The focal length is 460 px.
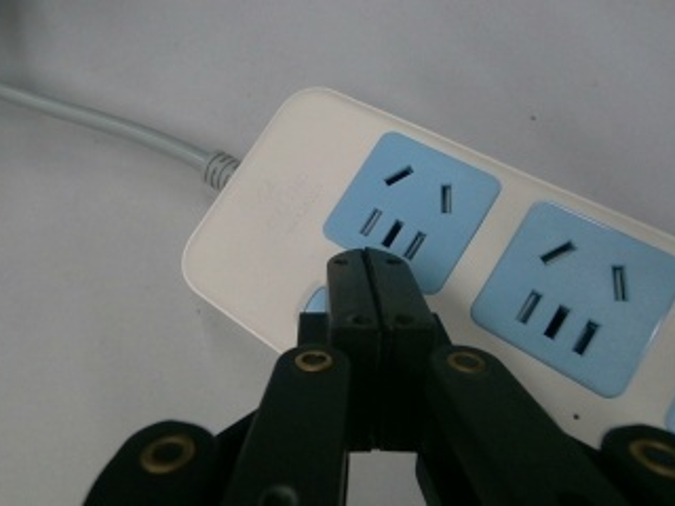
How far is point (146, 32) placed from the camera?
0.648ft

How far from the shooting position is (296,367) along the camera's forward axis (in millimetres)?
69

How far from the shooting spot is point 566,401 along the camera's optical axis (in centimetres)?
9.8

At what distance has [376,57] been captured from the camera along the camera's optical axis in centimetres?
16.8

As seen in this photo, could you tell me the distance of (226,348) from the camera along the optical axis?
0.484 feet

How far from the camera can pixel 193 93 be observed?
0.182 metres

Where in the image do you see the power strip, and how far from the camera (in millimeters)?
[503,254], 109 millimeters

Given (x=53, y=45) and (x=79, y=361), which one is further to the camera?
(x=53, y=45)

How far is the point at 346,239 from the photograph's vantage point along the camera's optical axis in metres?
0.118

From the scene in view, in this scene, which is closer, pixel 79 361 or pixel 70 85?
pixel 79 361

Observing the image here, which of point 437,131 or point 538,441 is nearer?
point 538,441

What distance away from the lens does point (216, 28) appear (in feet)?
0.622

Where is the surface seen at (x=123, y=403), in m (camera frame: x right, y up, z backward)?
(-0.072, -0.051, -0.150)

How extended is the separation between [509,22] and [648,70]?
46 millimetres

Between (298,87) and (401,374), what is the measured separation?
12.9cm

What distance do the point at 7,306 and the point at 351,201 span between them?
0.145m

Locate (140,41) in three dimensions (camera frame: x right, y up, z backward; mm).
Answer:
(-87, 94, -197)

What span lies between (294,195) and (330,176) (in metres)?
0.011
